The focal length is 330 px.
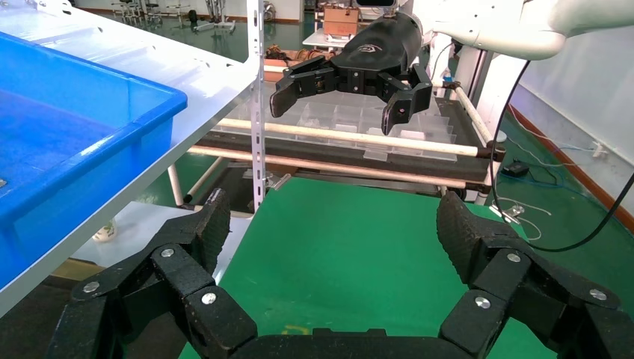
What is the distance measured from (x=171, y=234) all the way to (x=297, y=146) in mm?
903

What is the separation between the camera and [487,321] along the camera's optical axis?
80mm

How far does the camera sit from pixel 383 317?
51.4 cm

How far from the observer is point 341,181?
104.4 cm

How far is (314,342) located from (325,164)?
937mm

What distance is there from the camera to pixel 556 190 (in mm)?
2360

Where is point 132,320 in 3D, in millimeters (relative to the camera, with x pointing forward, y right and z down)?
(100, -57, 42)

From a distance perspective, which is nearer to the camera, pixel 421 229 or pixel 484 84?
pixel 421 229

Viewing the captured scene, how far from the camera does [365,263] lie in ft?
1.972

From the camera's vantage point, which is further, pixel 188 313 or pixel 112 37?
pixel 112 37

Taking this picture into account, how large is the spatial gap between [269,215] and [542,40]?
57.9 cm

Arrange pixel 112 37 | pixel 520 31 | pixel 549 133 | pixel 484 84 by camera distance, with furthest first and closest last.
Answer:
pixel 549 133
pixel 484 84
pixel 112 37
pixel 520 31

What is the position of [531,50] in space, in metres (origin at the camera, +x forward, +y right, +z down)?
(0.528, 0.350, -0.218)

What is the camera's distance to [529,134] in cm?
309.7

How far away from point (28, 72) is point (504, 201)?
8.106ft

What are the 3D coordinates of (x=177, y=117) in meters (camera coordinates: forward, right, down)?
(0.430, -0.186, -0.087)

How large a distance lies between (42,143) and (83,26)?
37.4 cm

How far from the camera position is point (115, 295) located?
9.3 centimetres

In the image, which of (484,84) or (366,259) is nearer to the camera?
(366,259)

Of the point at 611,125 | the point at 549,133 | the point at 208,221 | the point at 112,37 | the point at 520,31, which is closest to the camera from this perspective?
the point at 208,221

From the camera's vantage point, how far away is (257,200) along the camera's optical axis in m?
0.789

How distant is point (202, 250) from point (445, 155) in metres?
0.969

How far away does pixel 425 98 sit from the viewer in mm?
305
